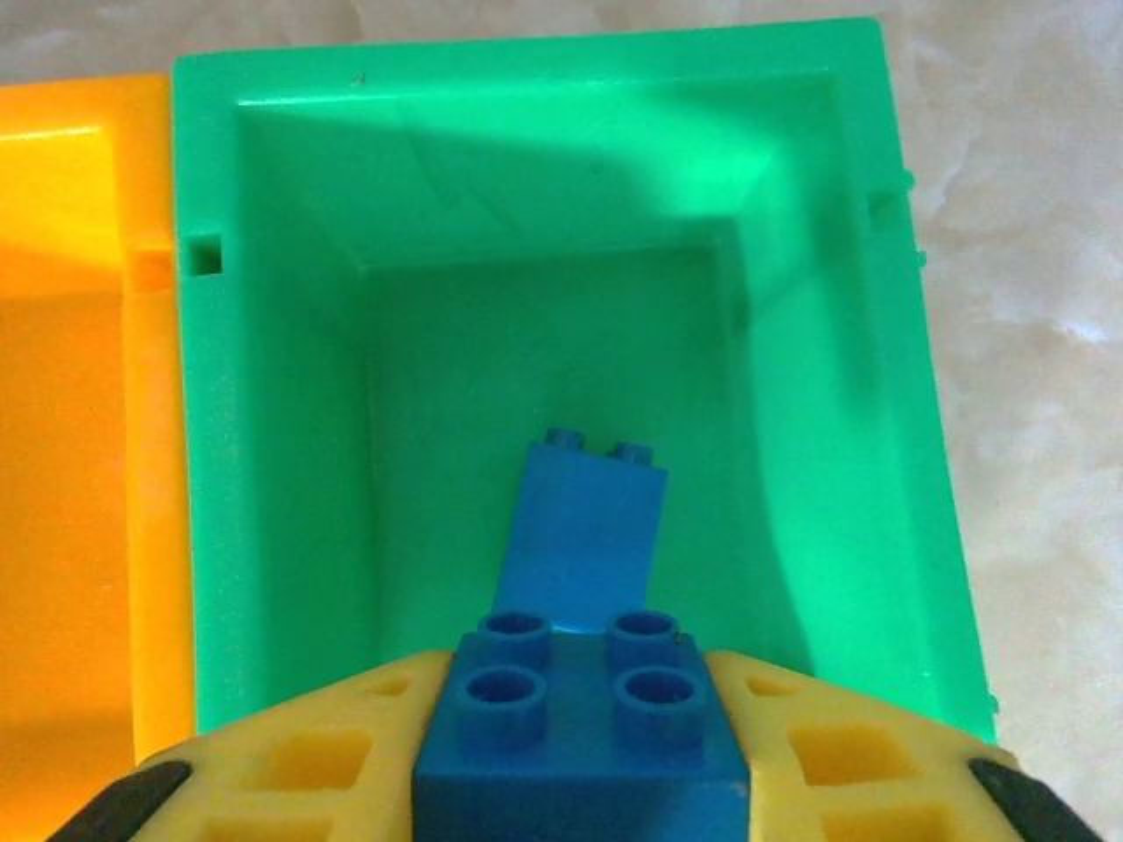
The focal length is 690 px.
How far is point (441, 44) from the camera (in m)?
0.11
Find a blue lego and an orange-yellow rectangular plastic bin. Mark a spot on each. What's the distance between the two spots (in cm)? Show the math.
Blue lego: pixel (599, 744), depth ≈ 6.7 cm
Orange-yellow rectangular plastic bin: pixel (95, 583), depth ≈ 17.8 cm
Gap across the image ≈ 12.5 cm
Depth gap = 17.8 - 6.7 = 11.1 cm
Straight-line distance = √(gap across the image² + depth gap²) = √(12.5² + 11.1²) = 16.7 cm
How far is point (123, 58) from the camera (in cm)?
19.7
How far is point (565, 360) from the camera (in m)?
0.19
